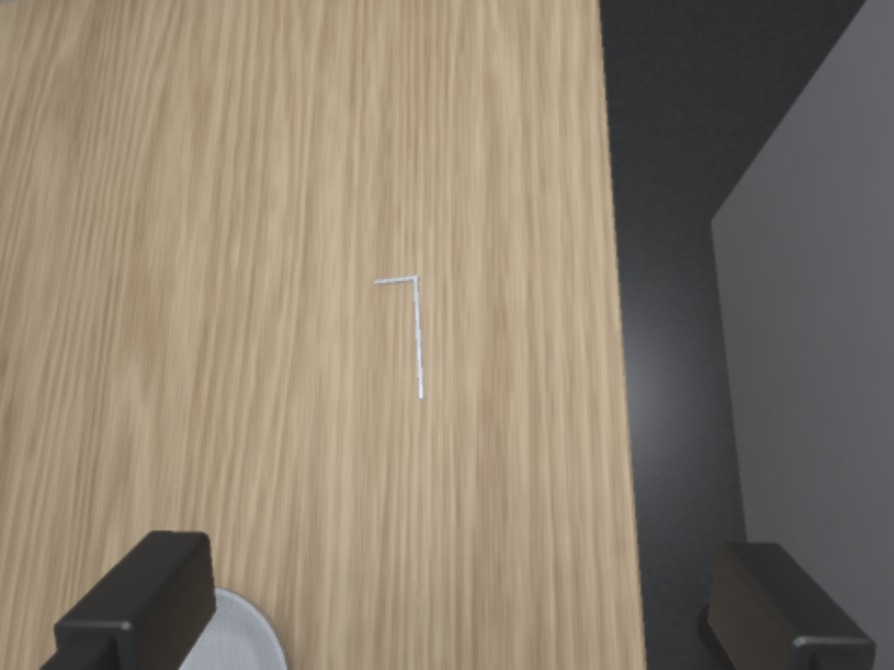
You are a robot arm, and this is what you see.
The point at (13, 509) vs. the hex key — which is nearer the gripper?
hex key
Is the point at (73, 335) positioned less than 800mm from the arm's fingertips? Yes or no?
Yes.
How much lateral travel brings the tool tip in line with the point at (416, 482) in mm? Leave out the unit. Use signs: + is right.
-30
What's the approach-axis offset to the point at (416, 482) from the fingertips in mm? Leave out the unit.
223
